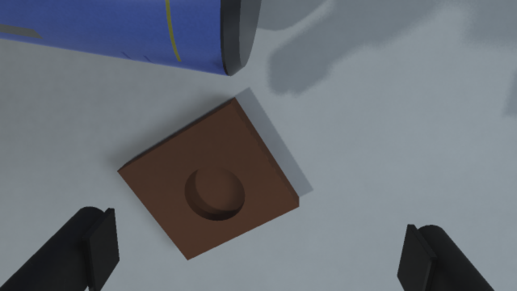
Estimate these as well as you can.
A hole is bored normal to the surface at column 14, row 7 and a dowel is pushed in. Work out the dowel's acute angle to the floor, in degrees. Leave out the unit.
56
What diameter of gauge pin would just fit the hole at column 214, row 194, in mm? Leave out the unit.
33
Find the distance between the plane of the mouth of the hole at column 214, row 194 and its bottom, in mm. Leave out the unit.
7
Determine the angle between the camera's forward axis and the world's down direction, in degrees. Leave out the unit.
21
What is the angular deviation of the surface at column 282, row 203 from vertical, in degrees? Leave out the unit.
90
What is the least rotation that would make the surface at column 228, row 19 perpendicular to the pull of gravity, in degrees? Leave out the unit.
49
